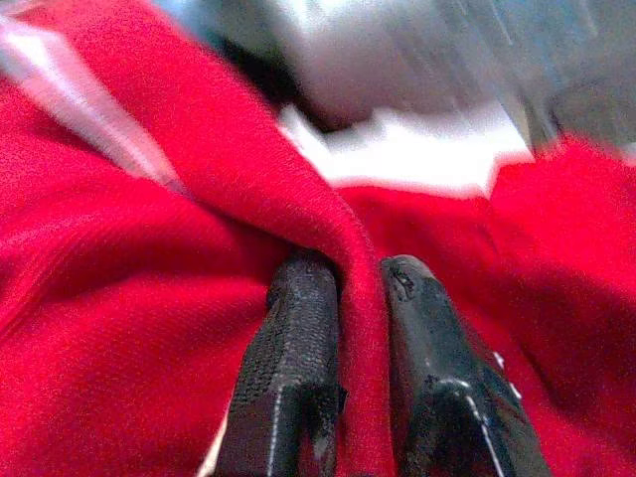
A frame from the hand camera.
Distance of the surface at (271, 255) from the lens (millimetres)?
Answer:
Approx. 91 millimetres.
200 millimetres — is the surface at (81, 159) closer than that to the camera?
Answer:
Yes.
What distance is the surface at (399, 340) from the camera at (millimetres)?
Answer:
Approx. 66 millimetres.
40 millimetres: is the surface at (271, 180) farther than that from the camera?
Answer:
Yes.
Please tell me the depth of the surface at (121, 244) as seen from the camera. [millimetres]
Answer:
Approx. 77 millimetres.
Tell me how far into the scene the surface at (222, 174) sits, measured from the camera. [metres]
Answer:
Approx. 0.084 metres.
